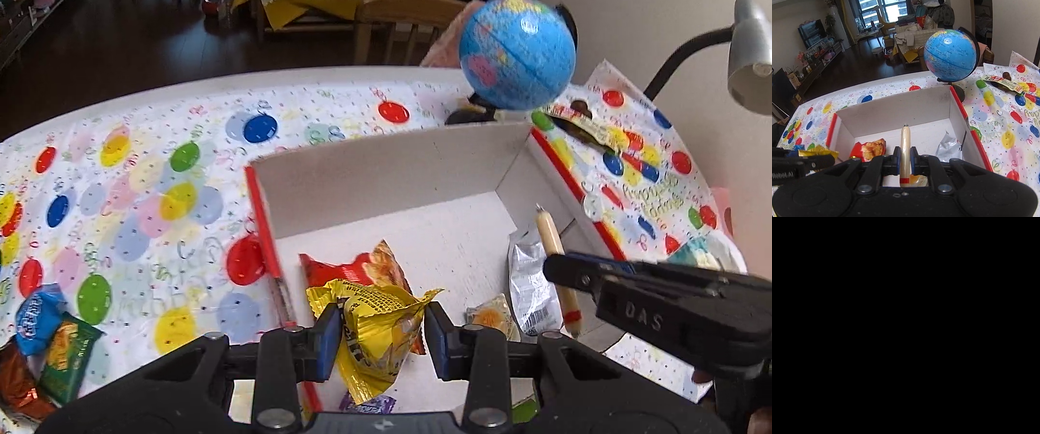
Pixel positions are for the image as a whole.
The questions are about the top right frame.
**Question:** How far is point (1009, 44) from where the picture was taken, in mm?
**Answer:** 648 millimetres

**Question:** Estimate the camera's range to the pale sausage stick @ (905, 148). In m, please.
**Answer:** 0.134 metres

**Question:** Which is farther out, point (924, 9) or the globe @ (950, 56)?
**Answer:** point (924, 9)

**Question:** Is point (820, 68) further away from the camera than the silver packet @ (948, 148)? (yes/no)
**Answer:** yes

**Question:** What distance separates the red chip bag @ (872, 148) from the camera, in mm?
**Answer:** 269 millimetres

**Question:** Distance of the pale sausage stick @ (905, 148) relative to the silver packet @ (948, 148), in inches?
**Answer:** 5.8 inches

